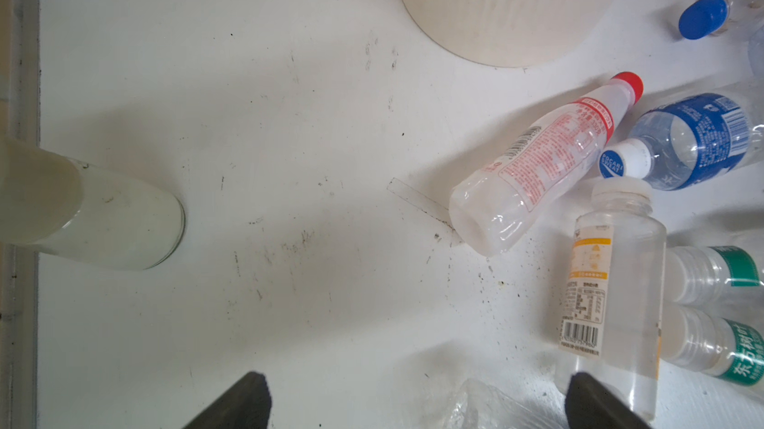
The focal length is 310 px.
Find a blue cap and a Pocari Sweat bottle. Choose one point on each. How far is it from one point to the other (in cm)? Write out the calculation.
Blue cap: pixel (704, 17), depth ≈ 27.6 cm
Pocari Sweat bottle: pixel (719, 130), depth ≈ 21.5 cm
Offset in the image plane ≈ 12.2 cm
Depth offset = 27.6 − 21.5 = 6.1 cm
Distance = √(offset in the image plane² + depth offset²) = √(12.2² + 6.1²) = 13.6 cm
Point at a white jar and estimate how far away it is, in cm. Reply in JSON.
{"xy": [509, 3], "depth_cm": 22.8}
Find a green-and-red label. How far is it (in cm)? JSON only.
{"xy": [740, 263], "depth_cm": 21.5}
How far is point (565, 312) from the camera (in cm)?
21.9
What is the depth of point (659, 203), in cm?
26.7
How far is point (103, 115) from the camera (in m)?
0.27
